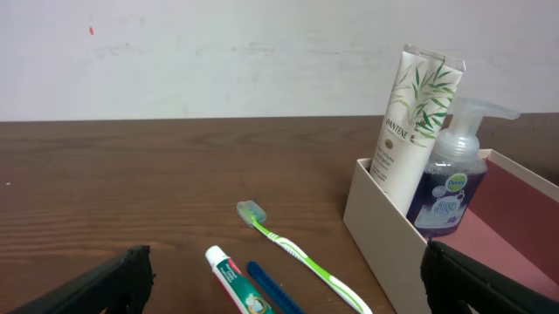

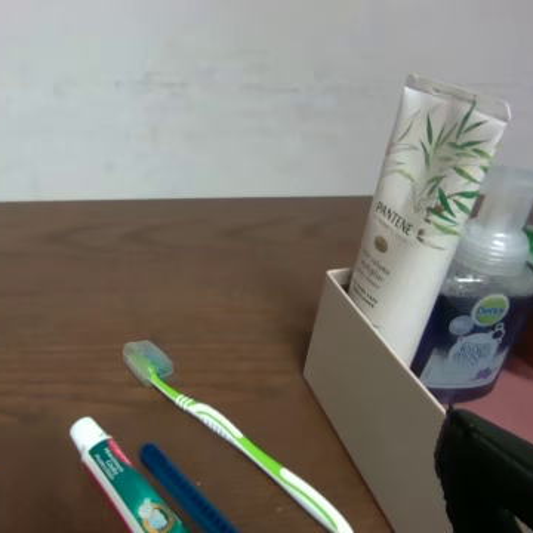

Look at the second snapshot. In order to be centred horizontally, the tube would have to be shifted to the left.
